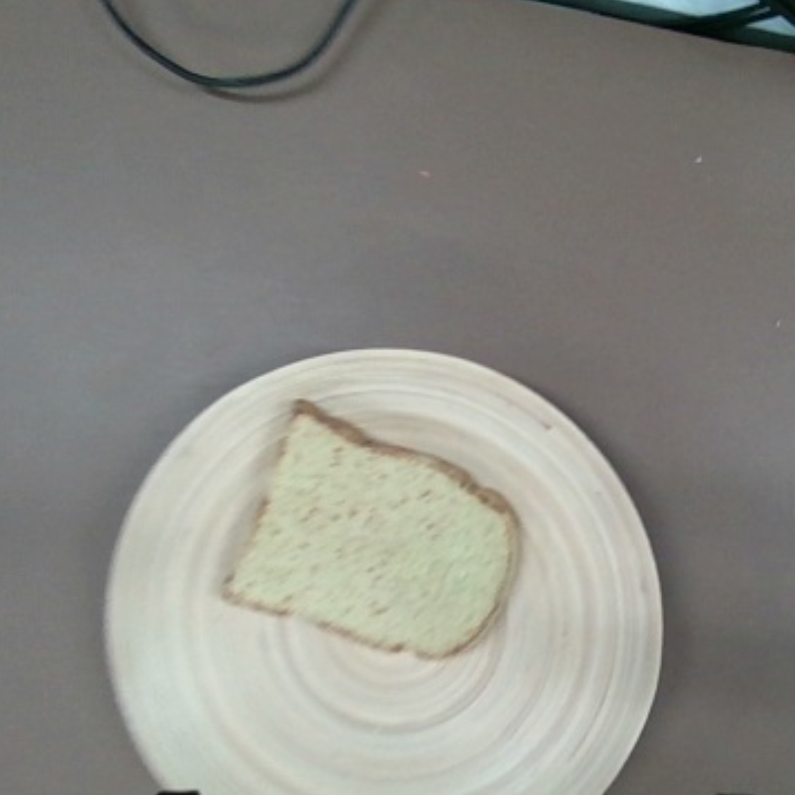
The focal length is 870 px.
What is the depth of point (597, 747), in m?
0.488
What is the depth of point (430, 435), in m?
0.471
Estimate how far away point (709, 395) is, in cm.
50.1
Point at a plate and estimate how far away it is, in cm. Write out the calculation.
Location: (355, 767)
Edge pixels: (105, 621), (660, 621)
Size in pixels = 660 − 105 = 555 px
Physical size ≈ 30.3 cm
Distance from the camera = focal length × physical size ÷ size in pixels = 870 × 30.3 ÷ 555 = 47.5 cm
